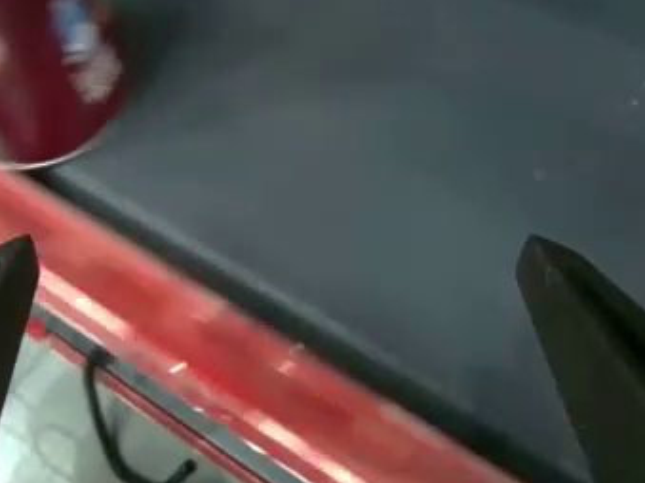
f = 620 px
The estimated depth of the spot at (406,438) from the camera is 16.9 cm.
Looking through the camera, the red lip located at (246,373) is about 18.1 cm away.
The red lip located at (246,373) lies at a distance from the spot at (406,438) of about 4.8 cm.
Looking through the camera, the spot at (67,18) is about 16.1 cm away.
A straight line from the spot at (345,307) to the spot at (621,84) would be 11.6 cm long.
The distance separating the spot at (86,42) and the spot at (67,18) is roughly 1.4 cm.
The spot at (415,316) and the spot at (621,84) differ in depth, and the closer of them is the spot at (415,316).
